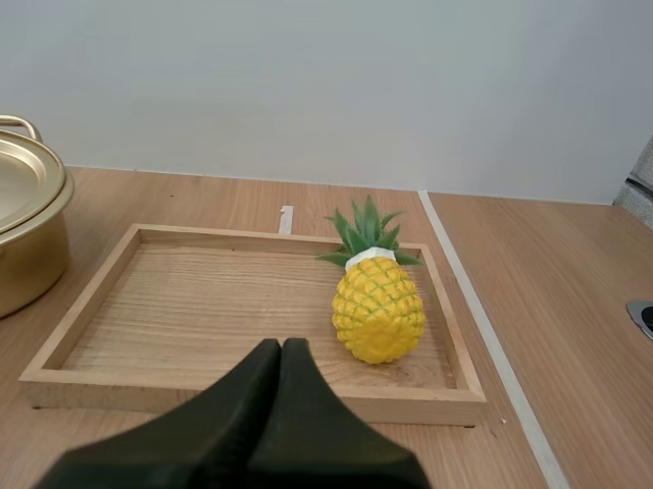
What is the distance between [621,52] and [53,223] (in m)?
0.550

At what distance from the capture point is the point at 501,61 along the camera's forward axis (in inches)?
16.14

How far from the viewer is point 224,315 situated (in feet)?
0.936

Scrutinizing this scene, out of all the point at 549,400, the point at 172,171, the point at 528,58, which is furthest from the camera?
the point at 172,171

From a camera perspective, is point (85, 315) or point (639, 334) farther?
point (639, 334)

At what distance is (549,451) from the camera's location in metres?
0.230

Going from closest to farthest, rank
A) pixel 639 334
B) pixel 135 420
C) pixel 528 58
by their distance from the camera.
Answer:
pixel 135 420
pixel 639 334
pixel 528 58

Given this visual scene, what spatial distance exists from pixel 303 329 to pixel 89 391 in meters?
0.134

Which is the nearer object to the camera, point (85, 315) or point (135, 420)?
point (135, 420)

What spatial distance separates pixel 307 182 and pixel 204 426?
1.441ft

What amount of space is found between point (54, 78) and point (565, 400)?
0.545 m

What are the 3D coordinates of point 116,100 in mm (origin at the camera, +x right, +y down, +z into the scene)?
(-229, -161, 423)

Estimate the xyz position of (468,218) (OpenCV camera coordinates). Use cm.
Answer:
(16.0, -3.5, 45.3)

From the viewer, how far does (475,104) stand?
0.436 meters

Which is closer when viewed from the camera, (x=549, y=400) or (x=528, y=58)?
(x=549, y=400)

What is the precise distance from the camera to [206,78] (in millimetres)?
412

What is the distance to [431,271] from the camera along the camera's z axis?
327mm

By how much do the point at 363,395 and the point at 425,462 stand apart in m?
0.049

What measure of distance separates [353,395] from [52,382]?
0.544 feet

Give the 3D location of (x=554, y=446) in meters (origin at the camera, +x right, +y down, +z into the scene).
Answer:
(0.134, 0.118, 0.233)

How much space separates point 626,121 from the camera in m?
0.452

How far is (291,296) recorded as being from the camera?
308mm

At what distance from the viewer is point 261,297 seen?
304 millimetres
